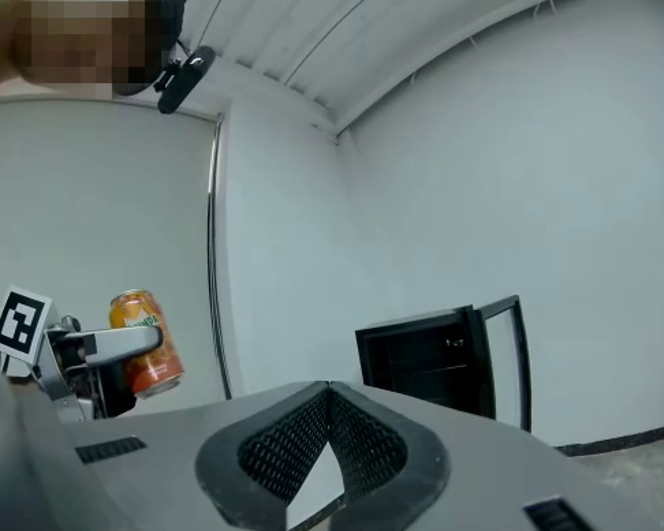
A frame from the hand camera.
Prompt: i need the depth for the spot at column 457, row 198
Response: 117.5 cm

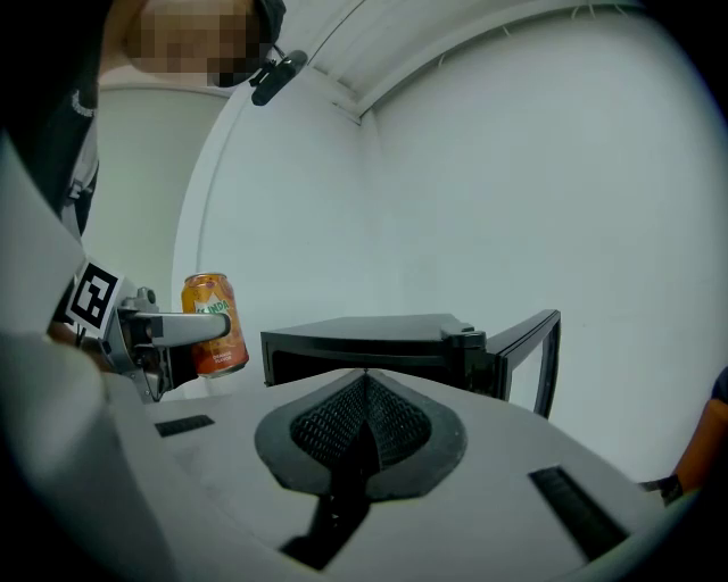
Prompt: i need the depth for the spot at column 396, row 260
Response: 102.0 cm

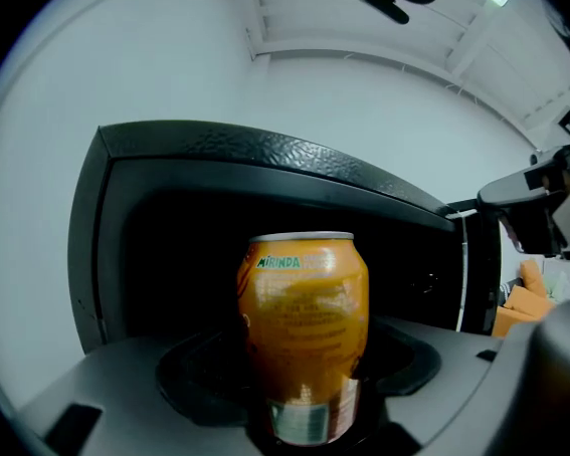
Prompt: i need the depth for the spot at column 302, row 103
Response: 92.5 cm

